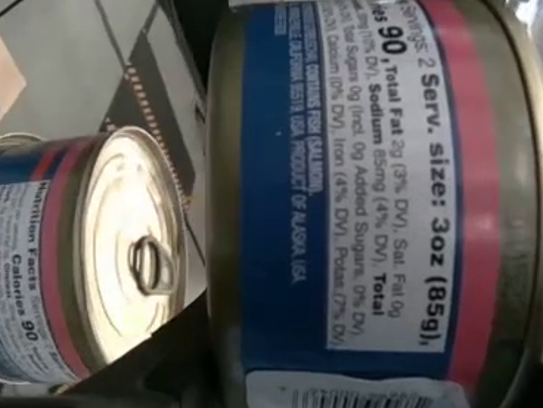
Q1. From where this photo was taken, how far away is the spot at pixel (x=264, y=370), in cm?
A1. About 7.0 centimeters.

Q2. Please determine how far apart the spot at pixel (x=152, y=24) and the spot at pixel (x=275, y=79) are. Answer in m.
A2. About 4.188 meters.

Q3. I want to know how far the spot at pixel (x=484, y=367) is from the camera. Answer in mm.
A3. About 66 millimeters.

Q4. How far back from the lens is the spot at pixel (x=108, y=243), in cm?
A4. About 14.5 centimeters.

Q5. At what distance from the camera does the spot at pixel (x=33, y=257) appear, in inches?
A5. About 5.1 inches.

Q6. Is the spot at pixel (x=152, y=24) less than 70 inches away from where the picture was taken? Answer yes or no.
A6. No.

